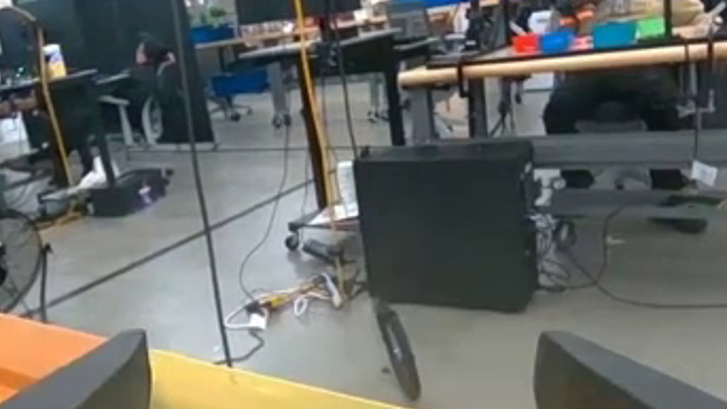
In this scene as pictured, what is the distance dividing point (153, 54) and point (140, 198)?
1.111m

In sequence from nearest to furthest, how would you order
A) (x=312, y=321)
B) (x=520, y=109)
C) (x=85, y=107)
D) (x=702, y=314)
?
(x=702, y=314), (x=312, y=321), (x=520, y=109), (x=85, y=107)

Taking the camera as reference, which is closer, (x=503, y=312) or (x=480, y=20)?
(x=503, y=312)

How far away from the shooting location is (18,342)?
50.9 cm

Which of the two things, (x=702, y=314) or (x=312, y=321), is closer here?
(x=702, y=314)

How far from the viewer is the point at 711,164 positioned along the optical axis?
2.461 metres

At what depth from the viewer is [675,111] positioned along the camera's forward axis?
271.0 centimetres

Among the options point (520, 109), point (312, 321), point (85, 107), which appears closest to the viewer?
point (312, 321)

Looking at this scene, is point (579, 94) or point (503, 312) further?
point (579, 94)

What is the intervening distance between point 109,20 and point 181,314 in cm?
316.9

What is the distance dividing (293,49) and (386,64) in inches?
19.21

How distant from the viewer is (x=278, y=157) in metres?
5.672

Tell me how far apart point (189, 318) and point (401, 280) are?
91.1cm

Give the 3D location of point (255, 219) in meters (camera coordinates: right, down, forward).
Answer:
(-0.662, 0.093, 4.120)

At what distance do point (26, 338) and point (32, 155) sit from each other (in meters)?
5.131

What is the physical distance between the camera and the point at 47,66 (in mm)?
4701

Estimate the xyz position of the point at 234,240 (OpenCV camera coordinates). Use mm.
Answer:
(-726, 202, 3769)

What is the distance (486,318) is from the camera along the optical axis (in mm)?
2548

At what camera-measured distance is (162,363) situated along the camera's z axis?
41.8 cm

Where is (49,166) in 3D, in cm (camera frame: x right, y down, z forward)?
(-246.6, -30.3, 516.7)

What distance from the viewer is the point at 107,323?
2.896 m

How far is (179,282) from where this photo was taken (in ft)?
10.716

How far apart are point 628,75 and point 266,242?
6.235ft
